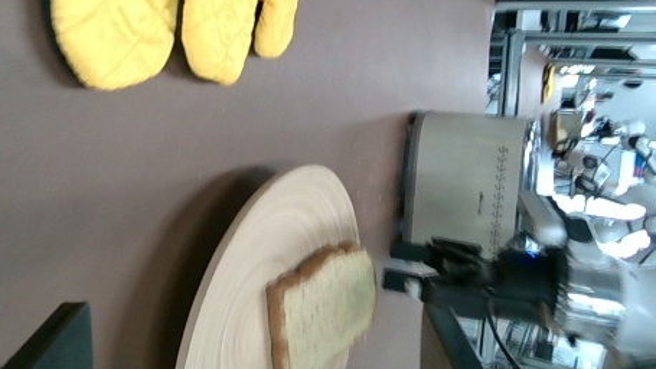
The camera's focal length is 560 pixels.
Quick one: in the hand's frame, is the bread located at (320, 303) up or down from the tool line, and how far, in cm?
down 12.9
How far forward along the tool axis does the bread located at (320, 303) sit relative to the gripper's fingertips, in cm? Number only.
33.2
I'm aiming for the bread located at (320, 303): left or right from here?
right
